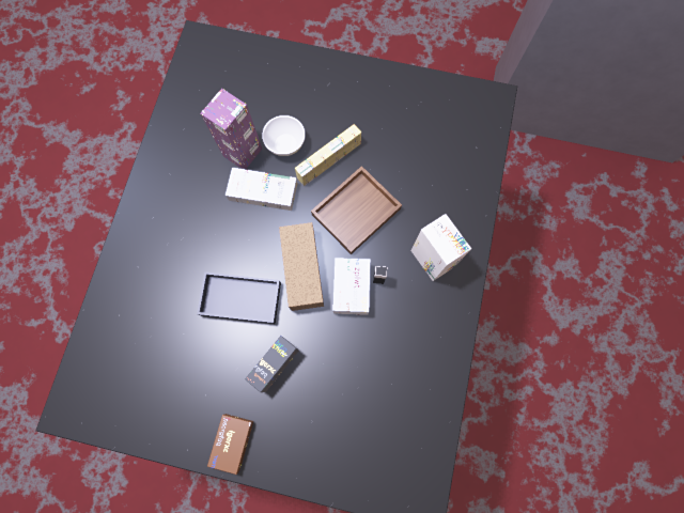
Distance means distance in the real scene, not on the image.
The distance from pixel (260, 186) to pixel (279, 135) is 5 inches.
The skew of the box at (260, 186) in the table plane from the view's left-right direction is 10°.
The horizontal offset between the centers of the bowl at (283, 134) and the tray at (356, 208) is 8 inches.
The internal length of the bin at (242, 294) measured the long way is 5 inches.
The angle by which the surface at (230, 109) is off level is 0°.
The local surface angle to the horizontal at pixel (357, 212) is 0°.
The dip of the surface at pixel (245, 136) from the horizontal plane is 90°.
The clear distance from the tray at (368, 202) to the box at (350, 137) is 2 inches.
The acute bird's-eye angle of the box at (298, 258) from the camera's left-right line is 82°.
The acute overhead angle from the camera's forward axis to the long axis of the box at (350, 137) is 53°.
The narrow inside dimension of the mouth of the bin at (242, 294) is 3 inches.
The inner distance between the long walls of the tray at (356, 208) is 4 inches.
